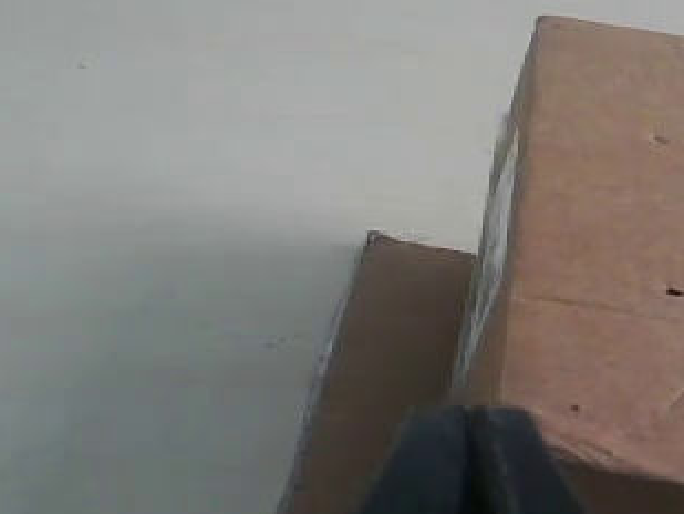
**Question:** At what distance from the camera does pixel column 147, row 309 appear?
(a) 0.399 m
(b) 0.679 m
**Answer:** a

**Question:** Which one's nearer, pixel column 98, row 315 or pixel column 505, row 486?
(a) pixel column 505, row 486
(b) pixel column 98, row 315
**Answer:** a

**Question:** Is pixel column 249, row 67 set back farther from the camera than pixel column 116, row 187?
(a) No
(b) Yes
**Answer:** b

